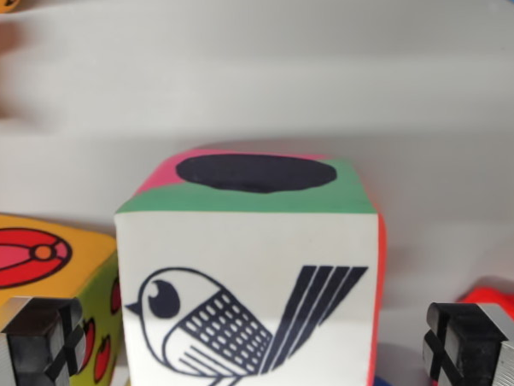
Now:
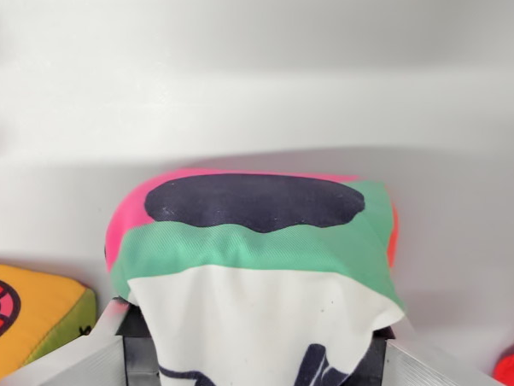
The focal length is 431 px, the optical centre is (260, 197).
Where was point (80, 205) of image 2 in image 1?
[116, 174]
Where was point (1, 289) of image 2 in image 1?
[54, 240]
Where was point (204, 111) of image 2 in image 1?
[216, 99]
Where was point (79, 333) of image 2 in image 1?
[117, 274]
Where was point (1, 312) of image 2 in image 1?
[58, 254]
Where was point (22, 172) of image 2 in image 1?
[70, 148]
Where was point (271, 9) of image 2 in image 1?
[270, 19]
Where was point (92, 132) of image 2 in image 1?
[127, 116]
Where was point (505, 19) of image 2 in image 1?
[453, 26]
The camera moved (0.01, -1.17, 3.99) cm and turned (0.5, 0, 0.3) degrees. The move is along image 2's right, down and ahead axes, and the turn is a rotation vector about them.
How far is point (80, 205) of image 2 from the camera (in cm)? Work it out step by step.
In image 1: (116, 174)
Lens distortion: small
With the camera's turn undone = (116, 174) rotated by (-0.5, 0, -0.3) degrees = (116, 179)
Disparity in x = 116 − 80 = 36 px
Pixels from centre = 116 − 260 = -144 px
Depth = (focal length × move right − pixels from centre × move ahead) ÷ disparity = (431 × 0.01 − (-144) × 3.99) ÷ 36 = (4.31 − (-574.56)) ÷ 36 = 578.87 ÷ 36 = 16.1 cm
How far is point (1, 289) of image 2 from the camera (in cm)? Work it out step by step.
In image 1: (54, 240)
Lens distortion: small
With the camera's turn undone = (54, 240) rotated by (-0.5, 0, -0.3) degrees = (54, 245)
Disparity in x = 54 − 1 = 53 px
Pixels from centre = 54 − 260 = -206 px
Depth = (focal length × move right − pixels from centre × move ahead) ÷ disparity = (431 × 0.01 − (-206) × 3.99) ÷ 53 = (4.31 − (-821.94)) ÷ 53 = 826.25 ÷ 53 = 15.6 cm
